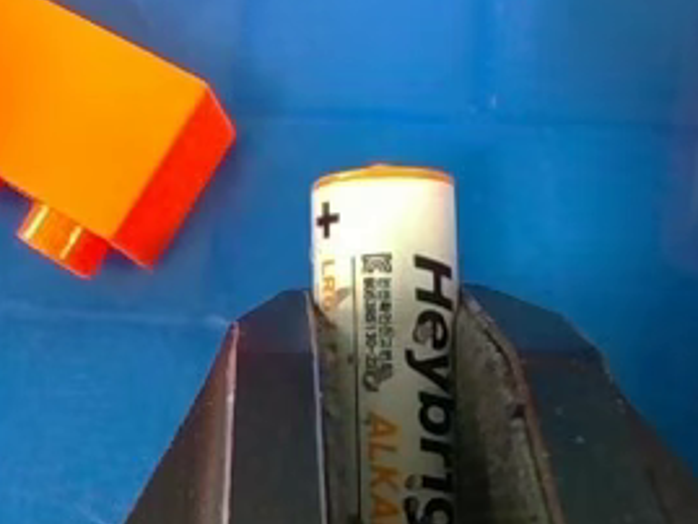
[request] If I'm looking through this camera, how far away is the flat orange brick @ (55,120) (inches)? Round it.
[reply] ~4 inches
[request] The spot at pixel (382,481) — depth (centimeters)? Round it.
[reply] ~9 centimeters
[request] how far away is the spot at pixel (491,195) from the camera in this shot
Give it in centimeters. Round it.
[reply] ~12 centimeters
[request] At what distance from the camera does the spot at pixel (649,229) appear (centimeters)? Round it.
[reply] ~12 centimeters
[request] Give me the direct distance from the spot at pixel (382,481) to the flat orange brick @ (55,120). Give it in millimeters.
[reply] ~55 millimeters
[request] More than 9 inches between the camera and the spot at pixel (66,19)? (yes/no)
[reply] no
